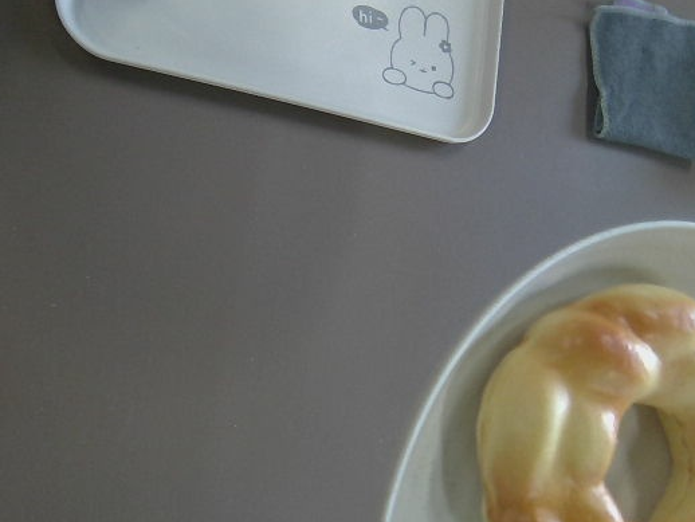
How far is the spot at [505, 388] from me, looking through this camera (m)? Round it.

0.17 metres

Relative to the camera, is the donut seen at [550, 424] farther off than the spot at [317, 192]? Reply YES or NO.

NO

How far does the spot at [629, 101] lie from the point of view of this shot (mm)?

539 millimetres

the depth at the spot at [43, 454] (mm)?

347 millimetres

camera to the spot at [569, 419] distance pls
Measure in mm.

163 millimetres

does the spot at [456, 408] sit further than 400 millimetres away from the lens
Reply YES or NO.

NO

